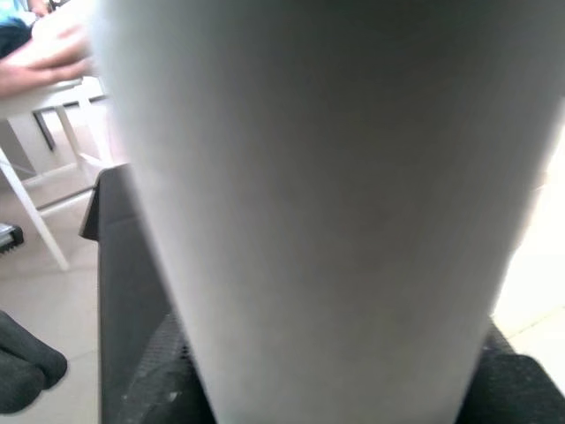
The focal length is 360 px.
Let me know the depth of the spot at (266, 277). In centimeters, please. roughly 4.9 cm
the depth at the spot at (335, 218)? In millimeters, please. roughly 44 mm
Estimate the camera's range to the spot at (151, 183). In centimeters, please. roughly 5.1 cm
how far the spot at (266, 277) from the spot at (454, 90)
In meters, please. roughly 0.032 m
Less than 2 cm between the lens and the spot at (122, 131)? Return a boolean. false
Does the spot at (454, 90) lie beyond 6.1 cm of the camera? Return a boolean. false
